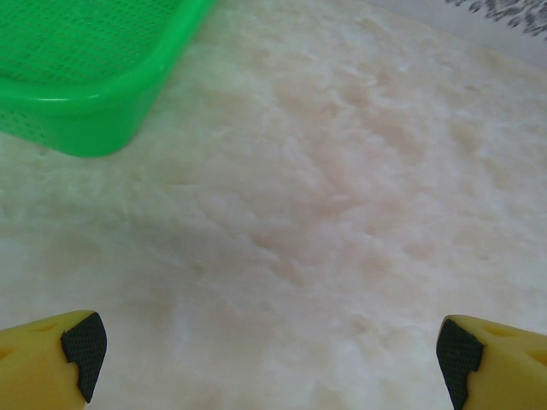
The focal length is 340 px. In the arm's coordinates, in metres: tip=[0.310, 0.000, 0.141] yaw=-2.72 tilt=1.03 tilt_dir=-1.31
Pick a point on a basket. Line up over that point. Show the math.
Basket: at (86, 64)
Going straight down, the gripper lands at: (214, 374)
Gap right in the picture ≈ -0.132 m
Gap up in the picture ≈ 0.234 m
Picture right, in the arm's axes = (cos(yaw), sin(yaw)) = (cos(-2.72), sin(-2.72)) = (-0.912, -0.409)
Picture up, in the arm's axes = (-sin(yaw), cos(yaw)) = (0.409, -0.912)
Move = gap right × picture right + gap up × picture up = -0.132 × (-0.912, -0.409) + 0.234 × (0.409, -0.912) = (0.216, -0.159) m
Target = tip + move = (0.310, 0.000) + (0.216, -0.159) = (0.526, -0.159) m
Length of the move = √(0.216² + (-0.159)²) = 0.268 m
Already lined up (within 0.02 m)? 0.268 ≥ 0.02, so no
